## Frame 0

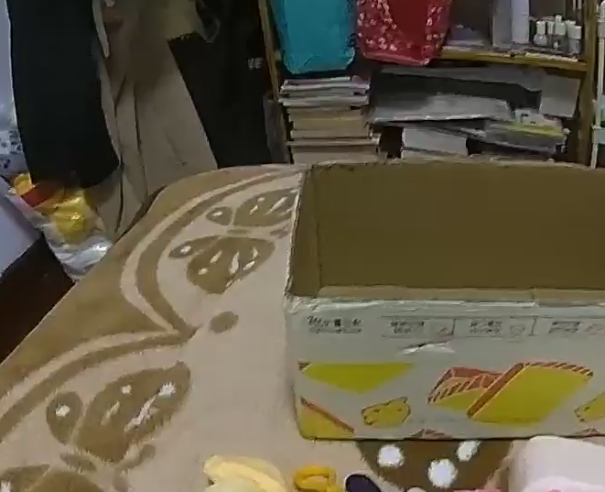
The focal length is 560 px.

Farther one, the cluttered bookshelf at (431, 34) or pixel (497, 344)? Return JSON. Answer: {"result": "cluttered bookshelf at (431, 34)"}
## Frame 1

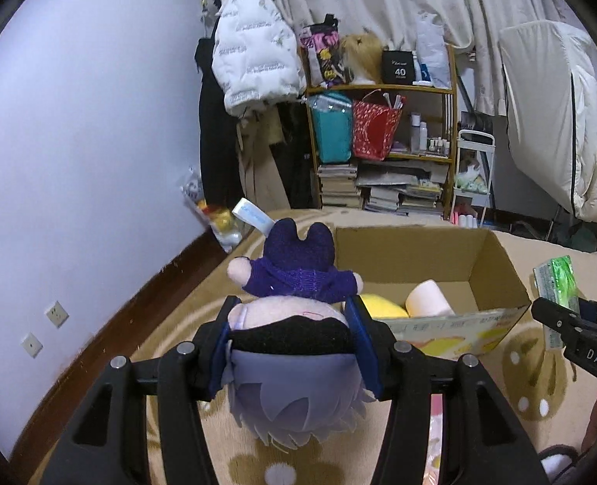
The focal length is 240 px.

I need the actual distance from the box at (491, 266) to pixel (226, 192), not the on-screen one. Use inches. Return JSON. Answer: {"result_in": 40.7}
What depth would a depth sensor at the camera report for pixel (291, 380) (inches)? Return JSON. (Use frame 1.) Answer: {"result_in": 3.2}
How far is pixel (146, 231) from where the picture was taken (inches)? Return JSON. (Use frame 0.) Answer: {"result_in": 23.7}
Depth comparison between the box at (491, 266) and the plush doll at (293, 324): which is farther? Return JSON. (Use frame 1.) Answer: {"result": "box"}
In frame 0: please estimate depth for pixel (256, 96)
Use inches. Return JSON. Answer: {"result_in": 49.7}
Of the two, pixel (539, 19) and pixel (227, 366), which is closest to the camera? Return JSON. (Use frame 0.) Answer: {"result": "pixel (227, 366)"}
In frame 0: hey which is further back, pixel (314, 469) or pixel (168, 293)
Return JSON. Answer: {"result": "pixel (168, 293)"}
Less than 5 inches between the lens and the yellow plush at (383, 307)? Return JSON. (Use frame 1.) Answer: {"result": false}
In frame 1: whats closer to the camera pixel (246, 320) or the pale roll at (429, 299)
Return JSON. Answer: {"result": "pixel (246, 320)"}
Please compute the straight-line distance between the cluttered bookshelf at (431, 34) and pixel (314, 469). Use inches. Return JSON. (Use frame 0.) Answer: {"result_in": 36.7}
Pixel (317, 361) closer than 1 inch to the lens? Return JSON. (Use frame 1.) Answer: {"result": false}
